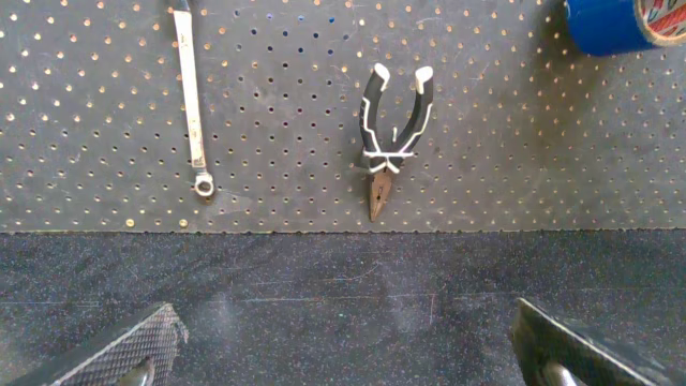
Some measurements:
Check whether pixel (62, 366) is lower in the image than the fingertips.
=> yes
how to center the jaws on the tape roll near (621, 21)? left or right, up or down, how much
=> 20.5cm right / 7.4cm up
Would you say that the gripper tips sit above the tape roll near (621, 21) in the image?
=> no
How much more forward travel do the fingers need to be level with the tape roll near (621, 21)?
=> 24.0cm
